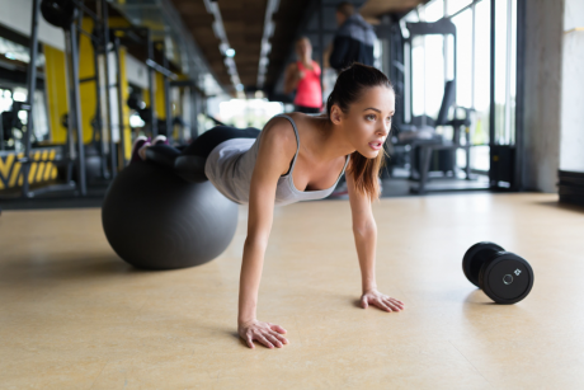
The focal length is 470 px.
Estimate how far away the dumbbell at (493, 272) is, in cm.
153.8
